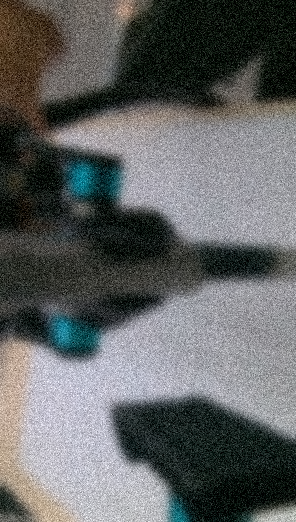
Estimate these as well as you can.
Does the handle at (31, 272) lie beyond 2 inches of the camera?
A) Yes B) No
A
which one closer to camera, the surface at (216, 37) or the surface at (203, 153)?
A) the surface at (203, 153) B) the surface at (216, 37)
B
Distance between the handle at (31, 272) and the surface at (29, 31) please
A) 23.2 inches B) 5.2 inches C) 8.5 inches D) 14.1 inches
C
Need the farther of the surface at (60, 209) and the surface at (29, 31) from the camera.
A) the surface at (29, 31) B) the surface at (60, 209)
A
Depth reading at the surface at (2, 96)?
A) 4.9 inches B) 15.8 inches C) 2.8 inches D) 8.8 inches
D
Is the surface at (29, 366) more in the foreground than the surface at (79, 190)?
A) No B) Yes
A
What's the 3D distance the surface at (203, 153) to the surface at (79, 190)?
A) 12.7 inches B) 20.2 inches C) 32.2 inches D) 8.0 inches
A
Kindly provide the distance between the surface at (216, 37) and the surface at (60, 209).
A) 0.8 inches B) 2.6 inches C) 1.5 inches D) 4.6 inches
B
